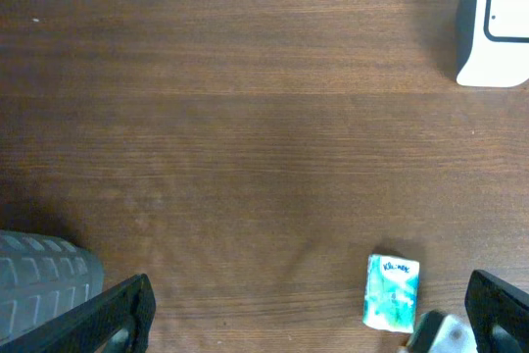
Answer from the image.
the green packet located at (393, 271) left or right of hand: right
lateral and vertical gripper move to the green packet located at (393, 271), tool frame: right by 3.5 inches, down by 6.8 inches
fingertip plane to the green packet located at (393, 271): 7.7 inches
